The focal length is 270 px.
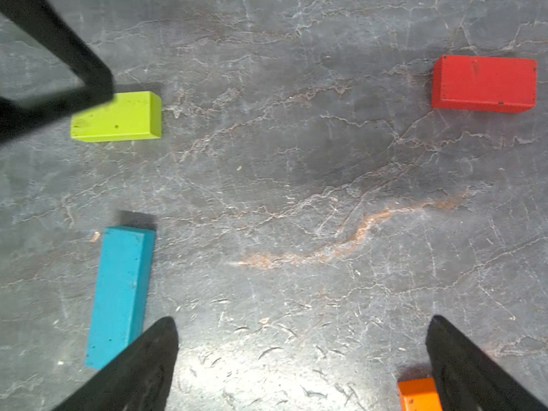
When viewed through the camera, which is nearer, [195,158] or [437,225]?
[437,225]

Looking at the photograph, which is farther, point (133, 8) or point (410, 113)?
point (133, 8)

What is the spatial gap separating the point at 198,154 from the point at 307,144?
8.3 cm

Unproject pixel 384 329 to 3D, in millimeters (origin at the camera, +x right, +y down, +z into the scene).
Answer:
(78, 80, 185)

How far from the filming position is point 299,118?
194 mm

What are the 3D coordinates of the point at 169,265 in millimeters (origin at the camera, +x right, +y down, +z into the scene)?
(-75, 41, 212)

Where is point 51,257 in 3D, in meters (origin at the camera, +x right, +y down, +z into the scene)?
(-0.169, 0.036, 0.229)

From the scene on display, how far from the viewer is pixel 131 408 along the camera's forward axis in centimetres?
8.8

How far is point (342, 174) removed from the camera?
7.43 inches

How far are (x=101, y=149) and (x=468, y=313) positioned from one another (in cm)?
29.2

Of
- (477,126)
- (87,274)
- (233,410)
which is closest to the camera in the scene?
(477,126)

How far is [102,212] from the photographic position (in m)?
0.22

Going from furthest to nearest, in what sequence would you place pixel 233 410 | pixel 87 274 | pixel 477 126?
1. pixel 87 274
2. pixel 233 410
3. pixel 477 126

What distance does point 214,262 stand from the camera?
20.6 cm

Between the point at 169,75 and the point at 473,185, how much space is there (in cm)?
23.7

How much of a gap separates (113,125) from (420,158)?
22.1 centimetres

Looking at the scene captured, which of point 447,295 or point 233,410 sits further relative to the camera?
point 233,410

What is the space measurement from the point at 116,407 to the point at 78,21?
266mm

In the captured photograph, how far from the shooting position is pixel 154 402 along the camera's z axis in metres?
0.09

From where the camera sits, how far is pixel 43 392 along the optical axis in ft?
0.76

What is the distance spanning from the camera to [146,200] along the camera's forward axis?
0.705 feet

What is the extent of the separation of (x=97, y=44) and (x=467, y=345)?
29.2 cm

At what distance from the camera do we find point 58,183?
22.8cm
